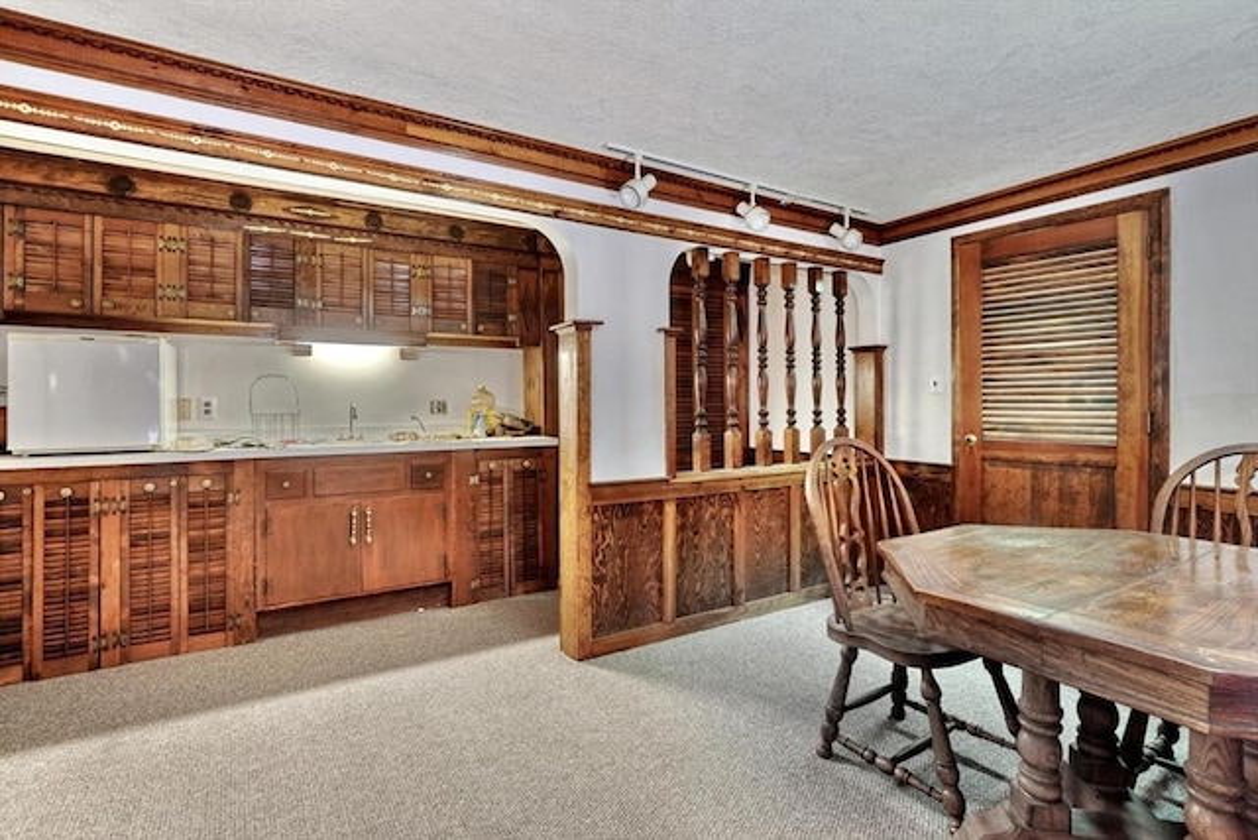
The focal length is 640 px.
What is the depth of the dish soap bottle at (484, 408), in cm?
437.1
